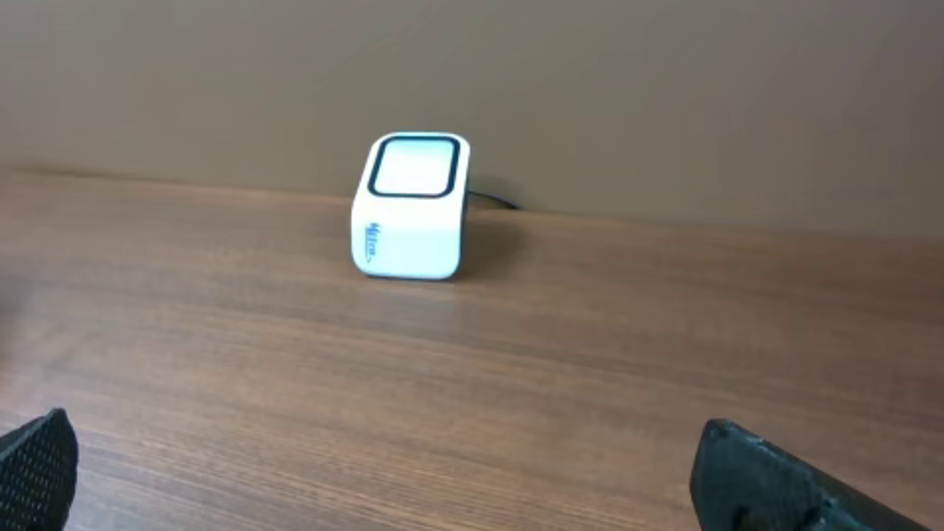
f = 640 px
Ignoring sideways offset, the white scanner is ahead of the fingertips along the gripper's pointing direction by 413 mm.
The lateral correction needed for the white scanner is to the right.
